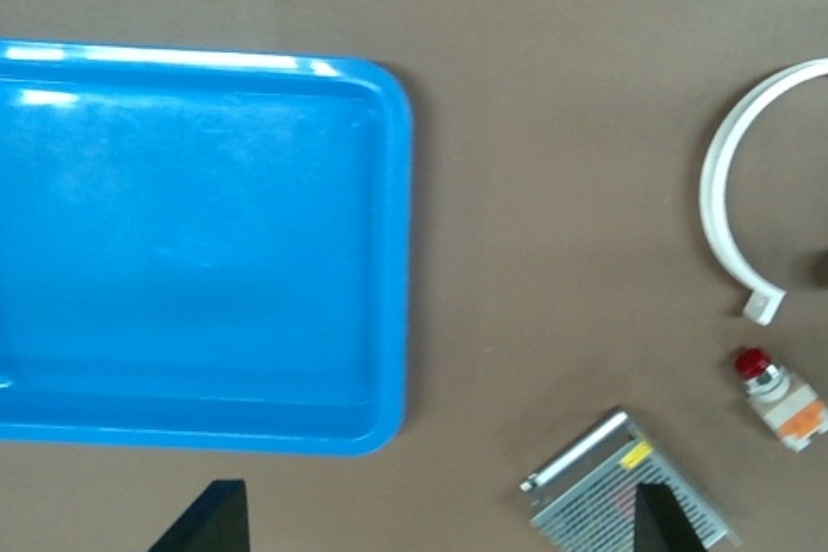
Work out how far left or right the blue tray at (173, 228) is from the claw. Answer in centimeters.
Measured left/right from the fingertips, the blue tray at (173, 228) sits 19.8 centimetres to the left.
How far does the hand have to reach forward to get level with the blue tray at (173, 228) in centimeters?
Along the gripper's pointing direction, the blue tray at (173, 228) lies ahead of the fingertips by 28.4 centimetres.
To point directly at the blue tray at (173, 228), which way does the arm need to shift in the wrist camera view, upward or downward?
Pointing the TCP at the blue tray at (173, 228) means moving it in the image up.
